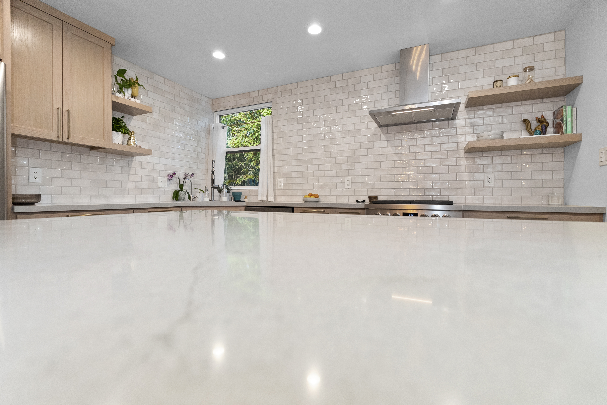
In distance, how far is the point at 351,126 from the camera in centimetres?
376

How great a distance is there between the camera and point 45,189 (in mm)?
2760

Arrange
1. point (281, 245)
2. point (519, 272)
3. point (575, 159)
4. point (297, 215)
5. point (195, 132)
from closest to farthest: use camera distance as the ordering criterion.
point (519, 272), point (281, 245), point (297, 215), point (575, 159), point (195, 132)

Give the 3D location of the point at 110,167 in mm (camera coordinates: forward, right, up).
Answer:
(3273, -2120, 382)

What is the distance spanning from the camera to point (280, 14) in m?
2.68

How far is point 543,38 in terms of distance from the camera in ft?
9.68

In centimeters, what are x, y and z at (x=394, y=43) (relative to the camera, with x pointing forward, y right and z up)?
(313, 95, 167)

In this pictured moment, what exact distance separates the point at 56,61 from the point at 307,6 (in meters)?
2.22

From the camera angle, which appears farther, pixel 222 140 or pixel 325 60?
pixel 222 140

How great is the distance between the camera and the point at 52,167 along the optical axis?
2.80 m

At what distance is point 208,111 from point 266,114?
3.24 feet

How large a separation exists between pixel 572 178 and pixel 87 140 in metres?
4.45

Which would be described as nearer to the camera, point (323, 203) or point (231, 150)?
point (323, 203)

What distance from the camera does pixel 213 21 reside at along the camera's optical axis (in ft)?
9.16

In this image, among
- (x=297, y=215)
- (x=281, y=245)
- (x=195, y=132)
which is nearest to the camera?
(x=281, y=245)

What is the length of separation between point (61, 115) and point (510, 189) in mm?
4265

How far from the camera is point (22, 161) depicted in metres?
2.62

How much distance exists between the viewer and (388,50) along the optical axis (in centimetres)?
326

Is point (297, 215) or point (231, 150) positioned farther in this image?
point (231, 150)

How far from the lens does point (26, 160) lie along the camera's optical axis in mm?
2641

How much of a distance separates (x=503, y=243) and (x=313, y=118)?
3.80 meters

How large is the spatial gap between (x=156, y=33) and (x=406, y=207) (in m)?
2.98

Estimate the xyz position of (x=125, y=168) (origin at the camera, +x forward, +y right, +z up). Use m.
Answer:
(3.42, -2.04, 0.39)
